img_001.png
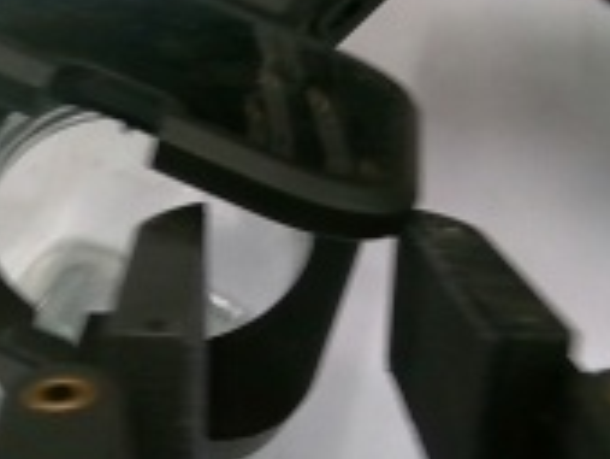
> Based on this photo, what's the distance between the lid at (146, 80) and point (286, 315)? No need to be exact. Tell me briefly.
About 44 mm apart.
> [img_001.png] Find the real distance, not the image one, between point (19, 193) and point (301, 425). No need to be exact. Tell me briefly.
104 mm or so.
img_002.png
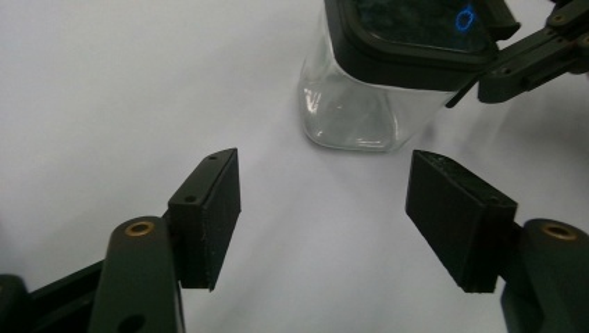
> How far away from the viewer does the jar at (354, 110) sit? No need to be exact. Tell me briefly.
Maybe 185 mm.
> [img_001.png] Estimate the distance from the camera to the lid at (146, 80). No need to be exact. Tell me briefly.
Somewhere near 116 mm.
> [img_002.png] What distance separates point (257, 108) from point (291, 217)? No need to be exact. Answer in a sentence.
I get 76 mm.
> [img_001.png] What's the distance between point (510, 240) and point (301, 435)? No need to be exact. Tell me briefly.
105 mm or so.
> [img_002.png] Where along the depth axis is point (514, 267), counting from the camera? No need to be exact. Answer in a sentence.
The camera is 67 mm from point (514, 267).
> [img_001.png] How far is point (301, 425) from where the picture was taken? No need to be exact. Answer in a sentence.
It's 206 mm away.
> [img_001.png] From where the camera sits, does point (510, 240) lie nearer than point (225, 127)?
No
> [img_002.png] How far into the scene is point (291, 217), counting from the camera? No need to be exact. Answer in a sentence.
Point (291, 217) sits about 169 mm away.
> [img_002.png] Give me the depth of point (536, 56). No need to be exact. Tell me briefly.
Close to 157 mm.
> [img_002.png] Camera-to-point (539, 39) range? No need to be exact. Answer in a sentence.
I'd say 163 mm.
